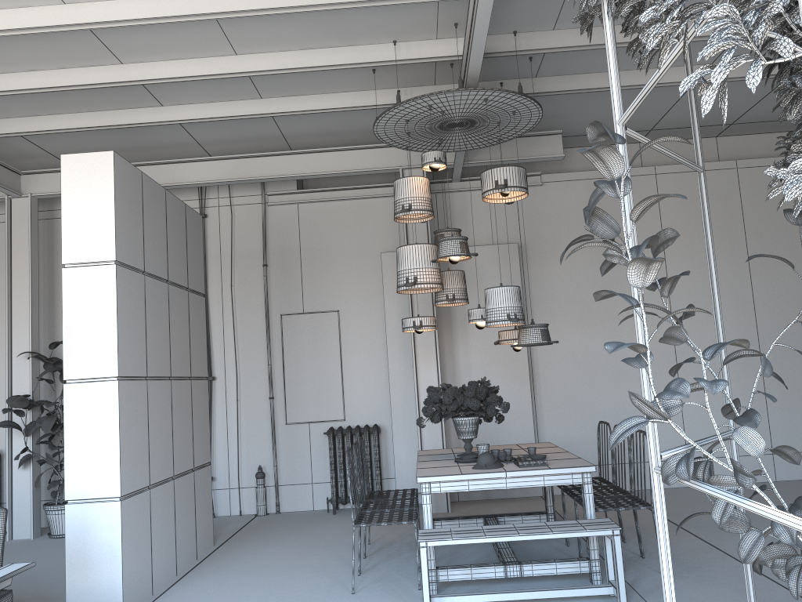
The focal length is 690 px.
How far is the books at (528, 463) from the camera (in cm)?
501.8
